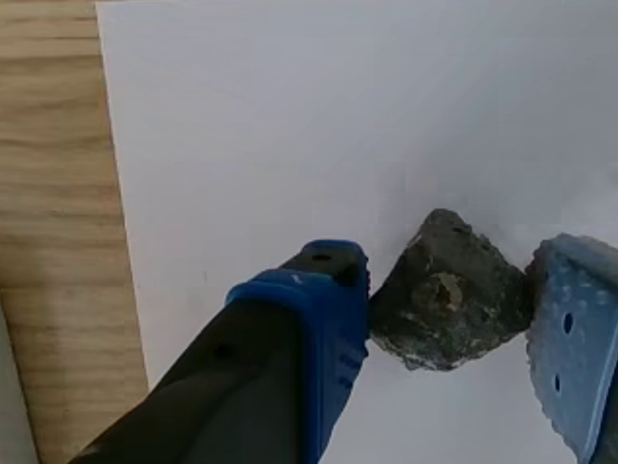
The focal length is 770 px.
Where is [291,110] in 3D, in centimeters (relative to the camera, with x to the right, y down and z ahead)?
(-0.3, -1.9, 12.4)

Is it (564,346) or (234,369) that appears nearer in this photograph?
(234,369)

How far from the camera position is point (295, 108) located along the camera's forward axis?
0.124 metres

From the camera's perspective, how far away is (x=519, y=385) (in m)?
0.131

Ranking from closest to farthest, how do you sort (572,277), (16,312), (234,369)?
(234,369), (572,277), (16,312)

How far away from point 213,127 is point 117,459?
0.199 feet

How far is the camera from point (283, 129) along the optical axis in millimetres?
125

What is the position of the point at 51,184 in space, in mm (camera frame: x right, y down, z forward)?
(-43, -8, 134)

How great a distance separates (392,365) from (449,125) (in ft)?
0.140

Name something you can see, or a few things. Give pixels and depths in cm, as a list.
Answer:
- paper sheet (334, 119): 12.3 cm

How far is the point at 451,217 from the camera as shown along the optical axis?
0.123 metres

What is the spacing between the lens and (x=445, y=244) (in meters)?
0.132

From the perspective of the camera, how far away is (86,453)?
84 millimetres

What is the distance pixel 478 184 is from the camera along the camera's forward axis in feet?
0.402

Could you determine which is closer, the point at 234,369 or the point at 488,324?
the point at 234,369

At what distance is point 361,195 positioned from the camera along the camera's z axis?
126 mm
